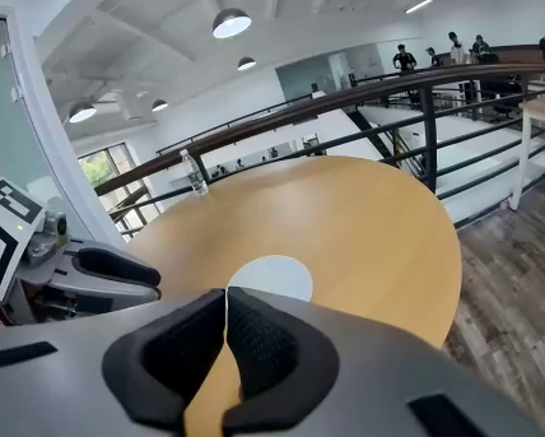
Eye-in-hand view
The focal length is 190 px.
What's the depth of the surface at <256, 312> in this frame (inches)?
3.3
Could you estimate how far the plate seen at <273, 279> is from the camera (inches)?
13.6
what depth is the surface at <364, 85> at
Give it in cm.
80.9
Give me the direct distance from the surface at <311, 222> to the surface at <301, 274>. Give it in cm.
16.4
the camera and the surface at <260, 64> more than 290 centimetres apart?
yes
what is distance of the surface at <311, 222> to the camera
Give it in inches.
18.5
